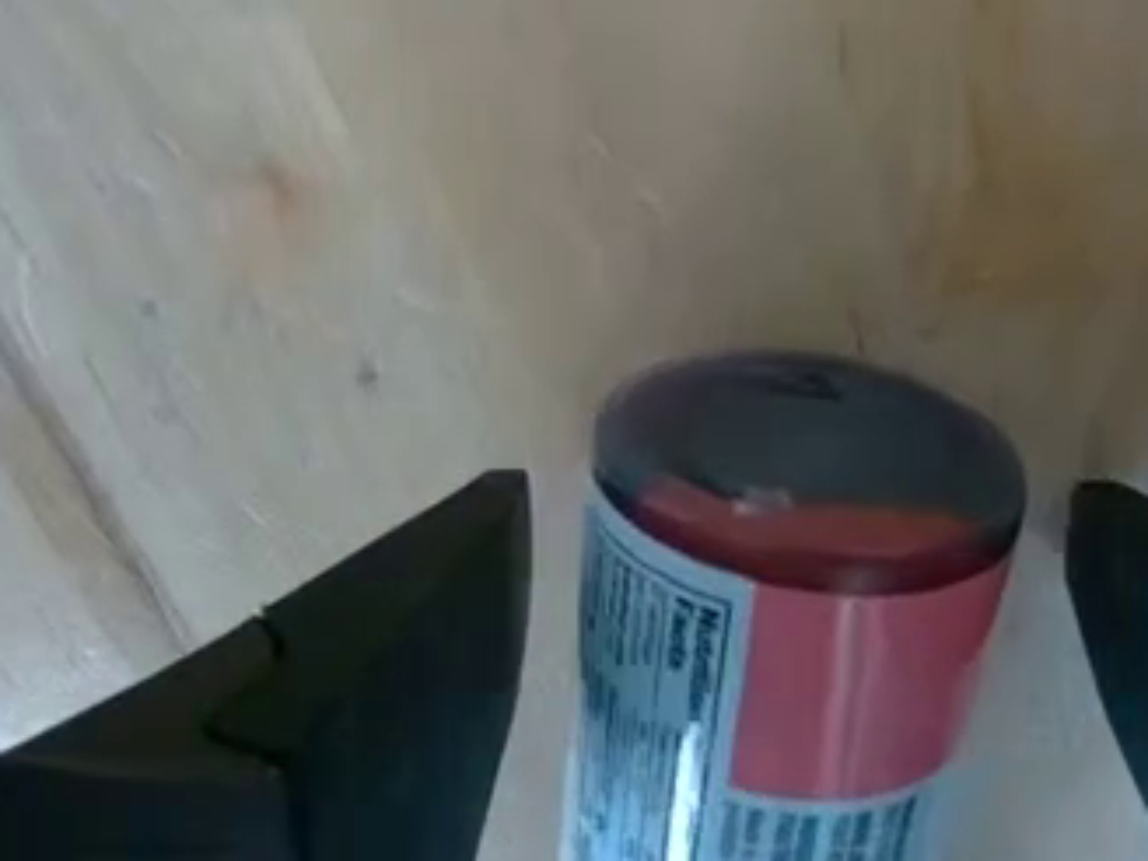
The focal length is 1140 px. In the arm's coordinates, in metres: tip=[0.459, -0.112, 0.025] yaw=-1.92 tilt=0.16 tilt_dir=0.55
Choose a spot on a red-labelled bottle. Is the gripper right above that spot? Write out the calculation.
Red-labelled bottle: pixel (778, 649)
Spot straight below the gripper: (804, 522)
Error right in the picture: about 0.000 m
Error up in the picture: about 0.003 m
Picture right, in the arm's axes = (cos(yaw), sin(yaw)) = (cos(-1.92), sin(-1.92)) = (-0.342, -0.940)
Picture up, in the arm's axes = (-sin(yaw), cos(yaw)) = (0.940, -0.342)
Move = error right * picture right + error up * picture up = 0.000 * (-0.342, -0.940) + 0.003 * (0.940, -0.342) = (0.003, -0.001) m
Goal = tip + move = (0.459, -0.112) + (0.003, -0.001) = (0.462, -0.113) m
Distance to move = sqrt(0.003^2 + (-0.001)^2) = 0.003 m
Lined up (within 0.02 m)? 0.003 < 0.02, so yes
